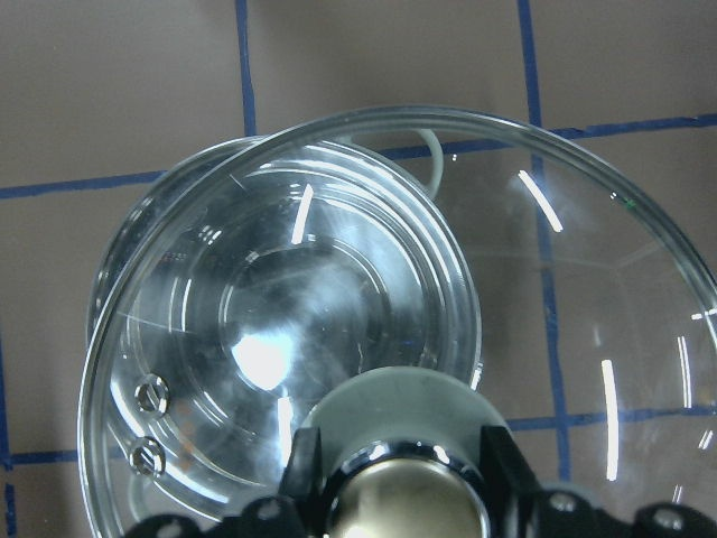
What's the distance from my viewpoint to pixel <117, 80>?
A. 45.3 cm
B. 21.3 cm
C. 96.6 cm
A. 45.3 cm
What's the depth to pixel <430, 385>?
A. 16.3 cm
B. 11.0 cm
A. 16.3 cm
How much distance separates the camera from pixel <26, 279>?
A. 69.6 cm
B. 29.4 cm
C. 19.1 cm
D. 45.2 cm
D. 45.2 cm
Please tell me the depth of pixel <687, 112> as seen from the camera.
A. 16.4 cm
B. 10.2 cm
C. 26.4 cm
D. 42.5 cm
D. 42.5 cm
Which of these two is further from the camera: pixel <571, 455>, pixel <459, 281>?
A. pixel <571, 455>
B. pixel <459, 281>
A. pixel <571, 455>
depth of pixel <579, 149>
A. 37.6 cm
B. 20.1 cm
B. 20.1 cm
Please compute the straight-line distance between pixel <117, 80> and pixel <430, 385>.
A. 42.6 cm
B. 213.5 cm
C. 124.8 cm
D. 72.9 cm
A. 42.6 cm
